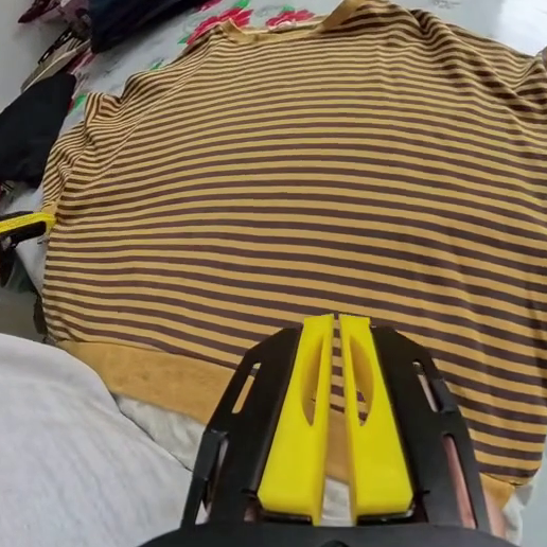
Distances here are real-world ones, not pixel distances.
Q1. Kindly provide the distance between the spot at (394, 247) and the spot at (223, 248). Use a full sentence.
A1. A string stretched from the spot at (394, 247) to the spot at (223, 248) would measure 160 millimeters.

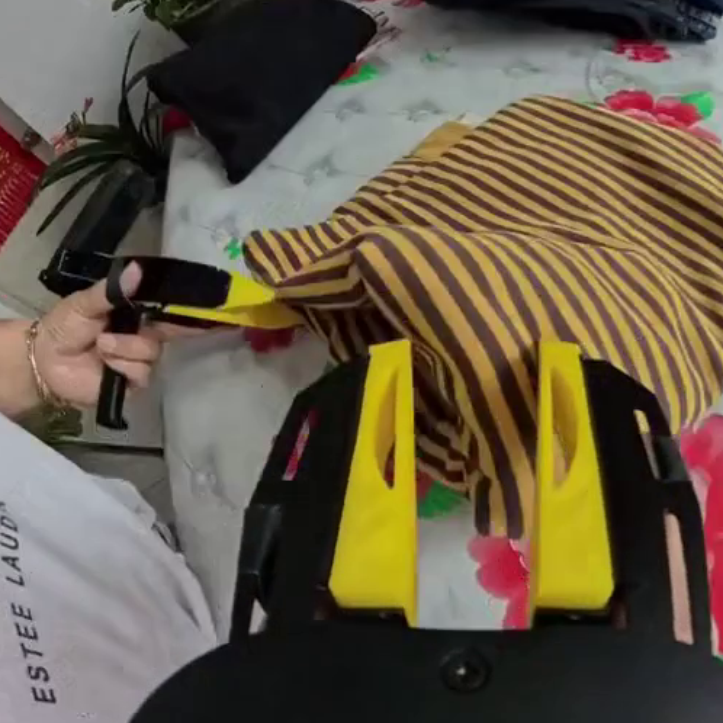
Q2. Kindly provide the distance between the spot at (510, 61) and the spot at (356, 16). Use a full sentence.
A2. A string stretched from the spot at (510, 61) to the spot at (356, 16) would measure 273 millimeters.

